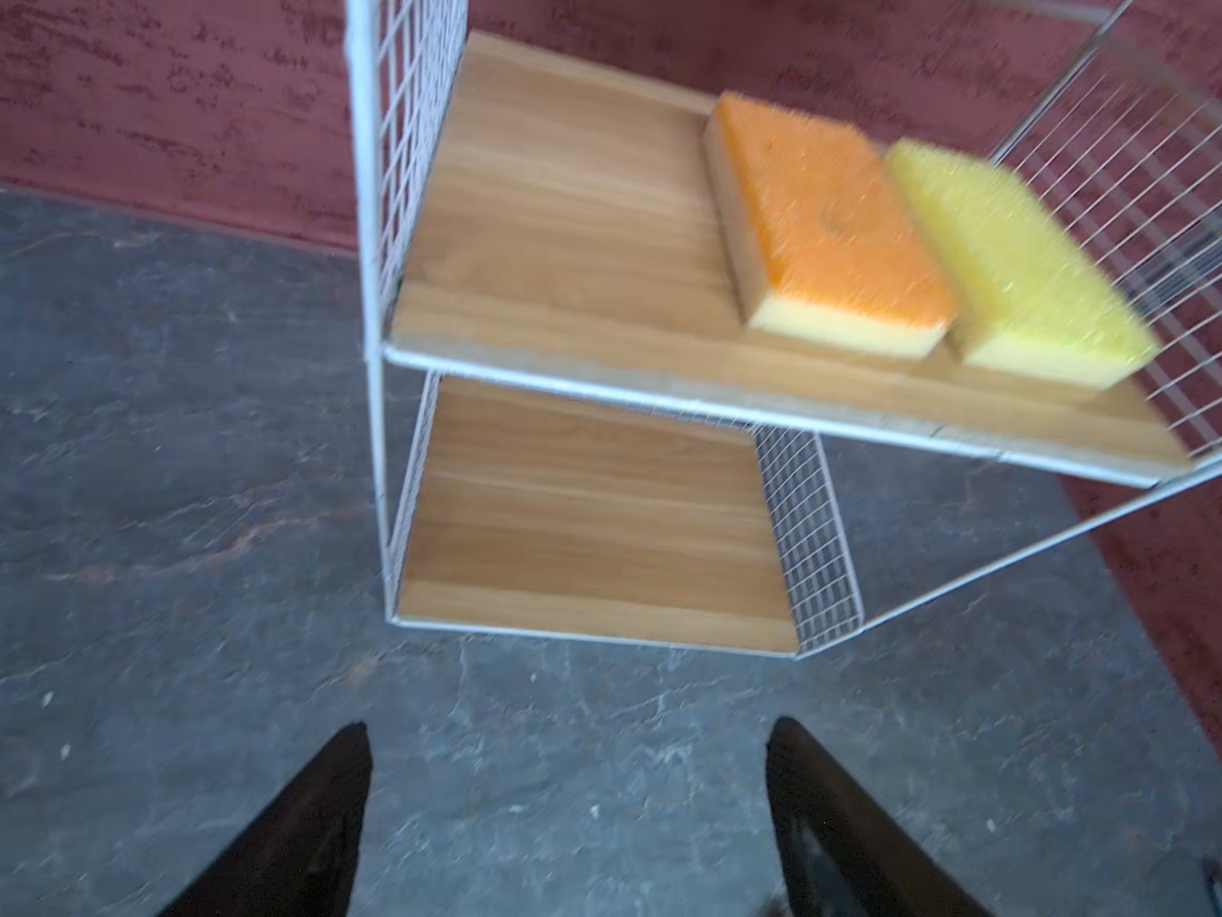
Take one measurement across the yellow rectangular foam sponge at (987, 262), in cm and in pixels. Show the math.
Physical size ≈ 12.6 cm
Opposite edges: (890, 147), (1093, 387)
Size in pixels = √((1093 − 890)² + (387 − 147)²) = 314 px
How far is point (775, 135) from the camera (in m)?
0.211
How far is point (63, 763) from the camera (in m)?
0.264
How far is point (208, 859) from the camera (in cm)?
25.9
